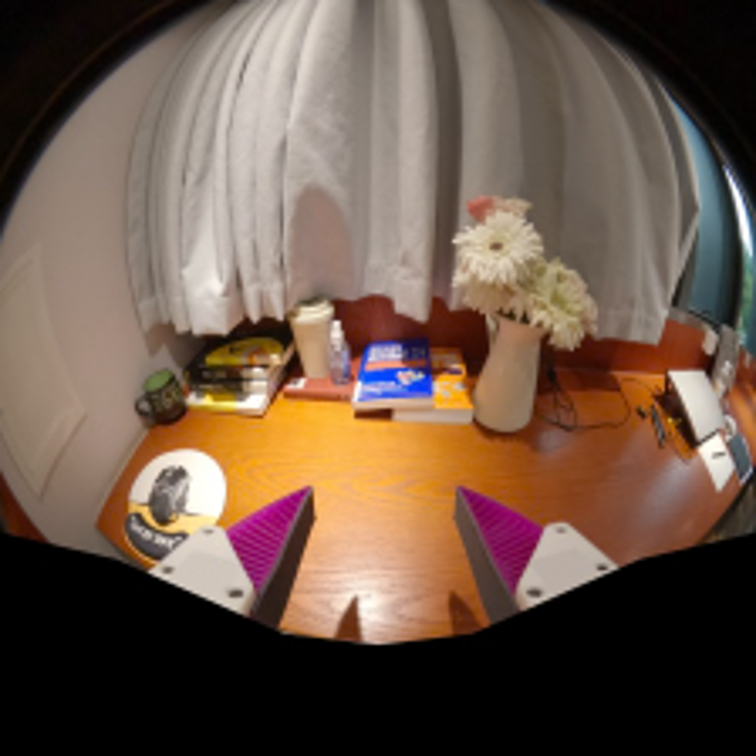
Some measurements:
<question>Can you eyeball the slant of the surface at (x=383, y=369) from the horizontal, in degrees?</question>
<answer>7</answer>
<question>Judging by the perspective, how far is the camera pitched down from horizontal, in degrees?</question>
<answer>36</answer>
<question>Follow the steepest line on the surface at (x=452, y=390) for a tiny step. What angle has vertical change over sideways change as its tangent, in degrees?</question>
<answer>1</answer>
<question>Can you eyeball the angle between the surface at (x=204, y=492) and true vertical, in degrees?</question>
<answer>89</answer>
